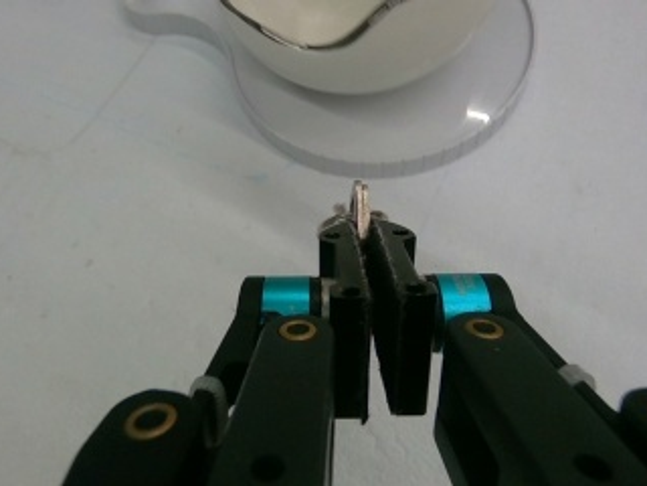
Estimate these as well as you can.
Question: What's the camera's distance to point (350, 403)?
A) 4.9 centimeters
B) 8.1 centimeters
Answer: B) 8.1 centimeters

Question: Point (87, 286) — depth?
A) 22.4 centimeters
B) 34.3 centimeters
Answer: A) 22.4 centimeters

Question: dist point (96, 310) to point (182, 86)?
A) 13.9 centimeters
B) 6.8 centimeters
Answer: A) 13.9 centimeters

